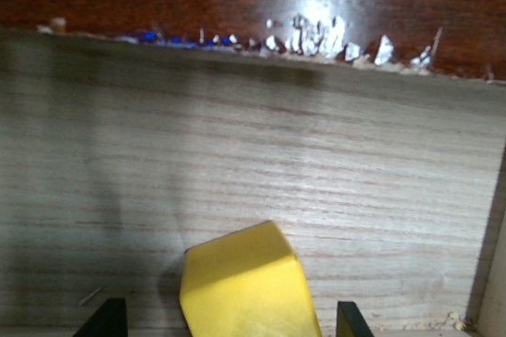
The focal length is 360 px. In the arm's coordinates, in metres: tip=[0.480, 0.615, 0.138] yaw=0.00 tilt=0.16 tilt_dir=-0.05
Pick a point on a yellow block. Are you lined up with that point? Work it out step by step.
Yellow block: pixel (247, 303)
Spot straight below the gripper: (235, 309)
Offset right in the image: about 0.003 m
Offset up in the image: about 0.014 m
Image right, in the arm's axes = (cos(yaw), sin(yaw)) = (cos(0.00), sin(0.00)) = (1.000, 0.000)
Image up, in the arm's axes = (-sin(yaw), cos(yaw)) = (0.000, 1.000)
Move = offset right * image right + offset up * image up = 0.003 * (1.000, 0.000) + 0.014 * (0.000, 1.000) = (0.003, 0.014) m
Goal = tip + move = (0.480, 0.615) + (0.003, 0.014) = (0.483, 0.629) m
Distance to move = sqrt(0.003^2 + 0.014^2) = 0.014 m
Lined up (within 0.02 m)? 0.014 < 0.02, so yes
